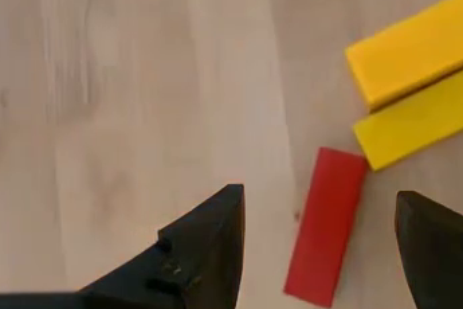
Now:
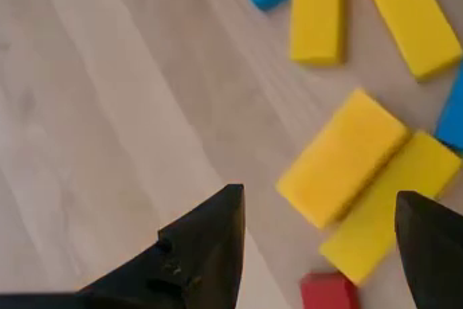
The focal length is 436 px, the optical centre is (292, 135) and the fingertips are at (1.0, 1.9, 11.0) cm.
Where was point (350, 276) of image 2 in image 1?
[371, 159]
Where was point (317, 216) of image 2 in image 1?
[370, 90]
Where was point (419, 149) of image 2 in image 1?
out of view
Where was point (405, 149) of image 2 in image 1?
out of view
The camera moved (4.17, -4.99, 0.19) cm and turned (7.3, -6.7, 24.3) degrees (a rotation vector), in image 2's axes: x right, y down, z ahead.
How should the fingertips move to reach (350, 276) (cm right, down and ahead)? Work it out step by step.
In image 1: (371, 159)
Lens distortion: small
Without the rotation = (371, 159) rotated by (-7.3, 6.7, -24.3) degrees = (440, 168)
Disparity in y = 168 - 276 = -108 px
Pixels from centre = 168 - 135 = 33 px
Depth = (focal length * move down - pixels from centre * move ahead) / disparity = (436 * (-4.99) - 33 * 0.19) / (-108) = (-2175.64 - 6.27) / (-108) = -2181.91 / (-108) = 20.2 cm
Right of the camera = (x - centre x) * depth / focal length = (350 - 292) * 20.2 / 436 = 2.7 cm
Down from the camera = (y - centre y) * depth / focal length = (276 - 135) * 20.2 / 436 = 6.5 cm
Offset = (right, down, depth) - fingertips = (2.7, 6.5, 20.2) - (1.0, 1.9, 11.0) = (1.7, 4.6, 9.2) cm
If I closed now, would that point be between the fingertips? no
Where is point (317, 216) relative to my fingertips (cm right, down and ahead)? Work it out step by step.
In image 1: (370, 90)
Lens distortion: small
Without the rotation = (370, 90) rotated by (-7.3, 6.7, -24.3) degrees = (407, 104)
Disparity in y = 104 - 216 = -112 px
Pixels from centre = 104 - 135 = -31 px
Depth = (focal length * move down - pixels from centre * move ahead) / disparity = (436 * (-4.99) - (-31) * 0.19) / (-112) = (-2175.64 - (-5.89)) / (-112) = -2169.75 / (-112) = 19.4 cm
Right of the camera = (x - centre x) * depth / focal length = (317 - 292) * 19.4 / 436 = 1.1 cm
Down from the camera = (y - centre y) * depth / focal length = (216 - 135) * 19.4 / 436 = 3.6 cm
Offset = (right, down, depth) - fingertips = (1.1, 3.6, 19.4) - (1.0, 1.9, 11.0) = (0.1, 1.7, 8.4) cm
If I closed now, would that point be between the fingertips? no
